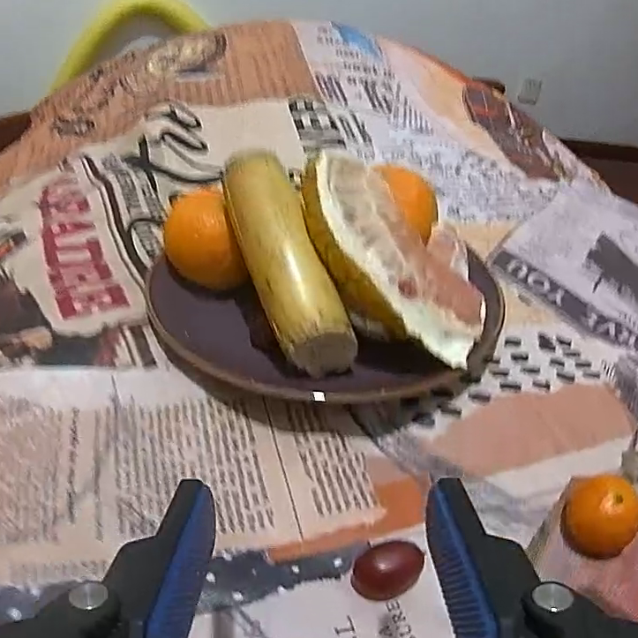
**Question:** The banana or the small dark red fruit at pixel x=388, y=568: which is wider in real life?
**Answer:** The banana.

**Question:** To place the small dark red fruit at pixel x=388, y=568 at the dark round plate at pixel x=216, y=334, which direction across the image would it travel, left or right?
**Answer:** Left.

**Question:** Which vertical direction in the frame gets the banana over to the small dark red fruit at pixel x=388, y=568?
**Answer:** Down.

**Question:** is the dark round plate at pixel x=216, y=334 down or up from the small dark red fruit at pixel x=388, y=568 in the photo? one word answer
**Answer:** Up.

